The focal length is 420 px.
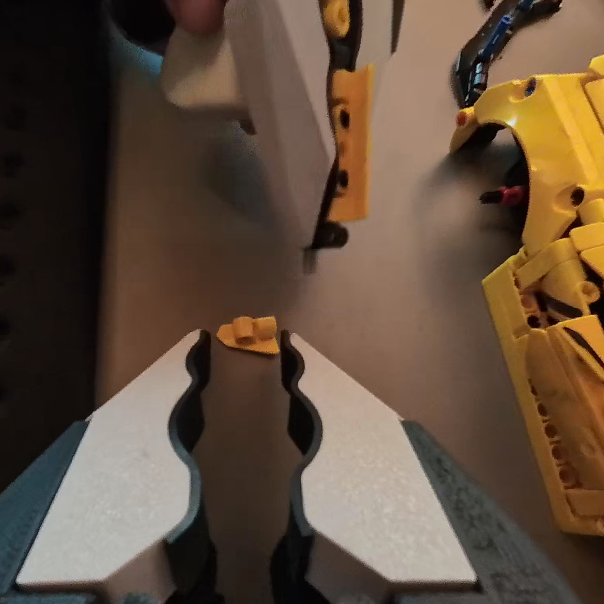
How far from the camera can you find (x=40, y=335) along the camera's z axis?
12.8cm

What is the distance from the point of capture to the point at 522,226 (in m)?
0.21

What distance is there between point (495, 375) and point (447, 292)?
0.04 meters

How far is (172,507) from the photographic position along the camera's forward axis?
0.07 meters

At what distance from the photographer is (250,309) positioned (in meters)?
0.17

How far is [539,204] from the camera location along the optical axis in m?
0.17

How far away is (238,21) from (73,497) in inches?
4.70

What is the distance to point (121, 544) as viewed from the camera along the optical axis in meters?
0.06

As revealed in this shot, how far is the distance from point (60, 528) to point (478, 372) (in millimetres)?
159

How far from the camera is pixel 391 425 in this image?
9.3 centimetres

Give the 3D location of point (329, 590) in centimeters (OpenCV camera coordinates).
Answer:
(0.5, 4.9, 6.5)

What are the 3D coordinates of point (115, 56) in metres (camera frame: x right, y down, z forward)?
(-0.091, -0.113, 0.216)

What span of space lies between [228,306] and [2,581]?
12.3 cm

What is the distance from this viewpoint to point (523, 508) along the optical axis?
0.501 ft

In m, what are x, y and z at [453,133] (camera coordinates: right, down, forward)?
(0.064, -0.070, 0.213)

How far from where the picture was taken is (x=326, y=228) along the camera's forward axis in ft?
0.46
